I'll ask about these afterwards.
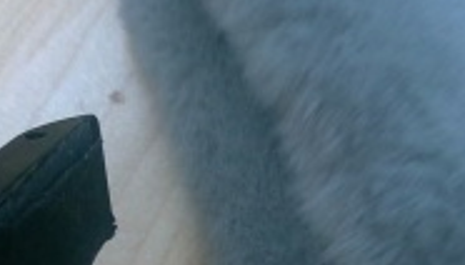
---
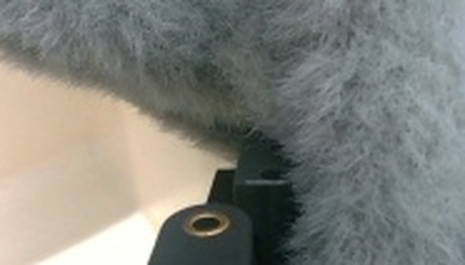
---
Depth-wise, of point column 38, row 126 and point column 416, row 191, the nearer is point column 416, row 191.
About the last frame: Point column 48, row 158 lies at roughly 33.8 cm from the camera.
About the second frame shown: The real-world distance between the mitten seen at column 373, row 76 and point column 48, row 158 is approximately 29.1 cm.
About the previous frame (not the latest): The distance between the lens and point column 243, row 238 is 12.9 cm.
